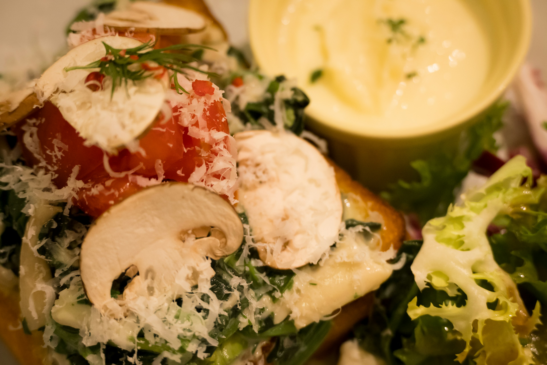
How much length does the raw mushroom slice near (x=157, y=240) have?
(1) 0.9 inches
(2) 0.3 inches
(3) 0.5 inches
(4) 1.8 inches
4
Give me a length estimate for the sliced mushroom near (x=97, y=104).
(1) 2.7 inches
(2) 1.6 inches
2
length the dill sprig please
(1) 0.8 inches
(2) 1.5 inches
2
